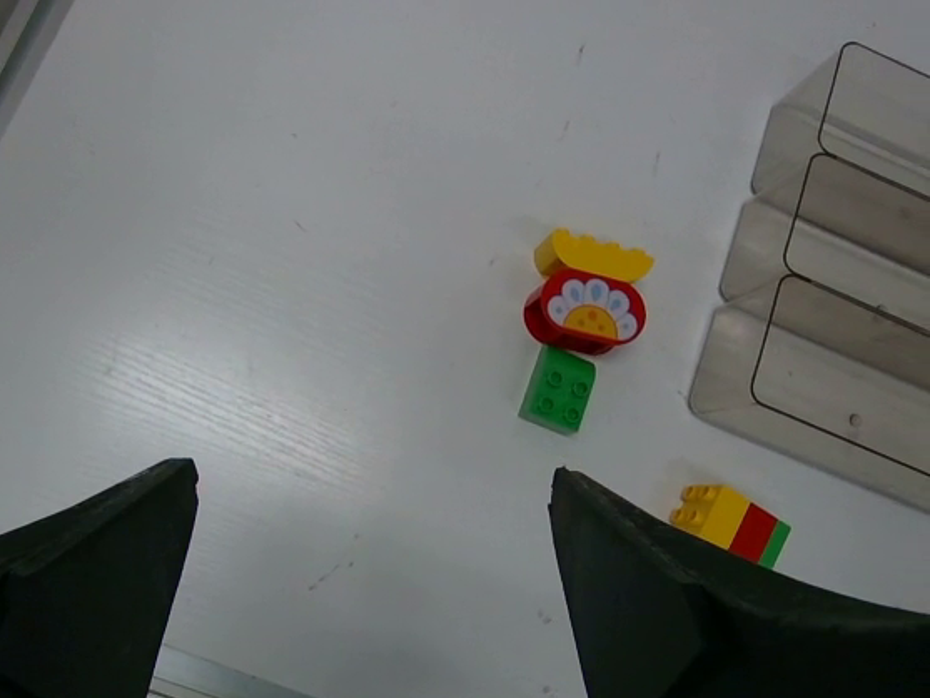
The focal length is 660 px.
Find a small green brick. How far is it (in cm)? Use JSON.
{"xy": [560, 384], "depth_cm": 37.2}
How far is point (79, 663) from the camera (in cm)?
9.7
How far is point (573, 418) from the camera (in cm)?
37.3
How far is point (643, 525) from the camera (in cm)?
10.5
